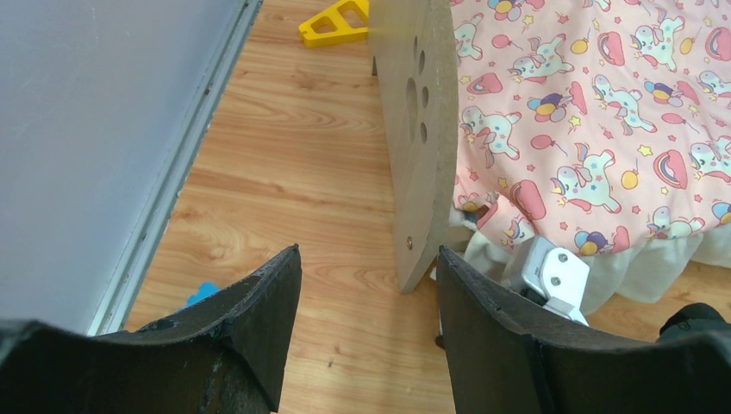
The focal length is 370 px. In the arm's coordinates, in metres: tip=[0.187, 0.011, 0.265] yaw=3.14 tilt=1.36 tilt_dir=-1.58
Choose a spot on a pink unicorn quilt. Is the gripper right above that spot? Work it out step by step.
Pink unicorn quilt: pixel (595, 79)
Spot straight below the gripper: (360, 343)
Error right in the picture ≈ 0.199 m
Error up in the picture ≈ 0.198 m
Picture right, in the arm's axes = (cos(yaw), sin(yaw)) = (cos(3.14), sin(3.14)) = (-1.000, 0.002)
Picture up, in the arm's axes = (-sin(yaw), cos(yaw)) = (-0.002, -1.000)
Move = error right × picture right + error up × picture up = 0.199 × (-1.000, 0.002) + 0.198 × (-0.002, -1.000) = (-0.199, -0.198) m
Target = tip + move = (0.187, 0.011) + (-0.199, -0.198) = (-0.012, -0.187) m
Distance to move = √((-0.199)² + (-0.198)²) = 0.281 m
Lined up (within 0.02 m)? 0.281 ≥ 0.02, so no
